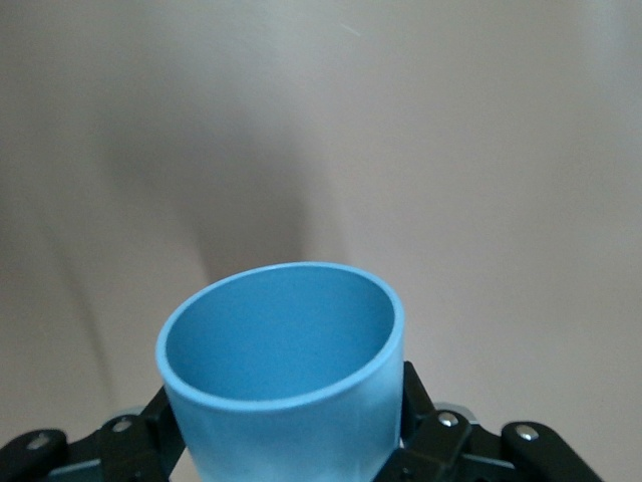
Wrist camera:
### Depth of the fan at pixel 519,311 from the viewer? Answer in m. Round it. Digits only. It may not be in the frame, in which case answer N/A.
N/A

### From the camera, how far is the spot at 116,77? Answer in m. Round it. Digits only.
0.27

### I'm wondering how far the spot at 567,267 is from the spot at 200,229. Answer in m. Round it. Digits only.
0.27

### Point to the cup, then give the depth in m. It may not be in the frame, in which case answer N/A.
286,388, 0.17 metres

